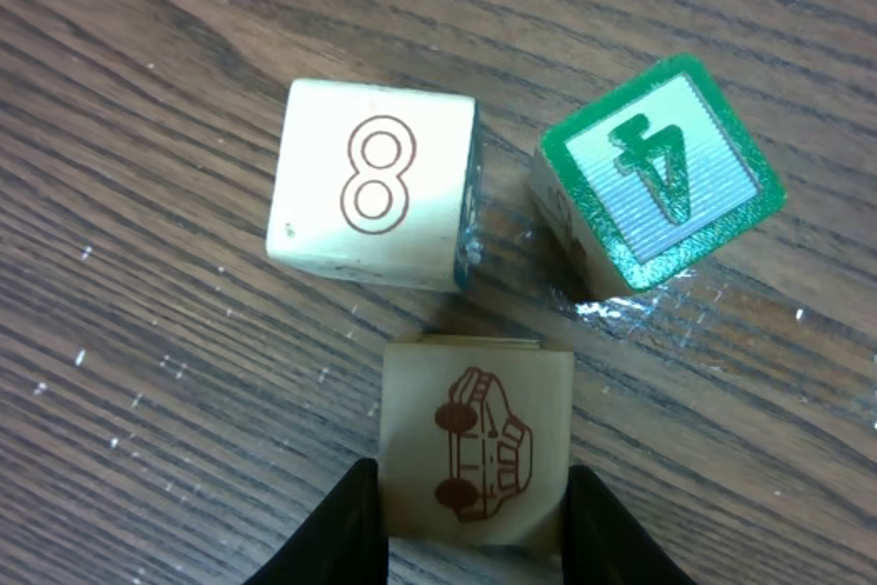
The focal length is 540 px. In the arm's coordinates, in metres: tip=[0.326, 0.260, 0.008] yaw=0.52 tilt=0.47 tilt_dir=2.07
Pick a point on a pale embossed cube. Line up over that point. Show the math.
Pale embossed cube: pixel (372, 204)
Spot straight below the gripper: (487, 492)
Gap right in the picture ≈ -0.018 m
Gap up in the picture ≈ 0.049 m
Picture right, in the arm's axes = (cos(yaw), sin(yaw)) = (cos(0.52), sin(0.52)) = (0.868, 0.497)
Picture up, in the arm's axes = (-sin(yaw), cos(yaw)) = (-0.497, 0.868)
Move = gap right · picture right + gap up · picture up = -0.018 · (0.868, 0.497) + 0.049 · (-0.497, 0.868) = (-0.040, 0.034) m
Goal = tip + move = (0.326, 0.260) + (-0.040, 0.034) = (0.286, 0.294) m
Distance to move = √((-0.040)² + 0.034²) = 0.052 m
Lined up to begin with (within 0.02 m)? 0.052 ≥ 0.02, so no
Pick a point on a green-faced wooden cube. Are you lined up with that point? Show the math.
Green-faced wooden cube: pixel (654, 182)
Spot straight below the gripper: (487, 492)
Gap right in the picture ≈ 0.025 m
Gap up in the picture ≈ 0.052 m
Picture right, in the arm's axes = (cos(yaw), sin(yaw)) = (cos(0.52), sin(0.52)) = (0.868, 0.497)
Picture up, in the arm's axes = (-sin(yaw), cos(yaw)) = (-0.497, 0.868)
Move = gap right · picture right + gap up · picture up = 0.025 · (0.868, 0.497) + 0.052 · (-0.497, 0.868) = (-0.004, 0.058) m
Goal = tip + move = (0.326, 0.260) + (-0.004, 0.058) = (0.322, 0.318) m
Distance to move = √((-0.004)² + 0.058²) = 0.058 m
Lined up (within 0.02 m)? 0.058 ≥ 0.02, so no
